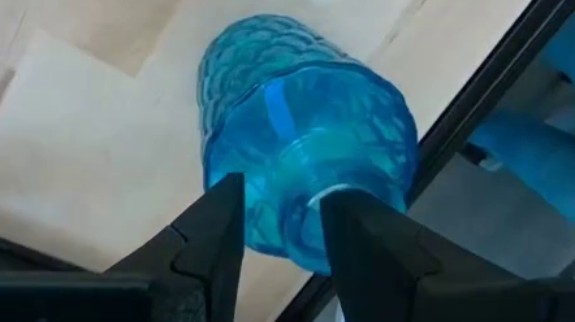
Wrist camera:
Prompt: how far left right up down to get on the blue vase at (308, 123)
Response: 0.4 centimetres right / 1.9 centimetres up.

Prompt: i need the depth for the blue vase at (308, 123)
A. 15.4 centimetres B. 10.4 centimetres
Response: B. 10.4 centimetres

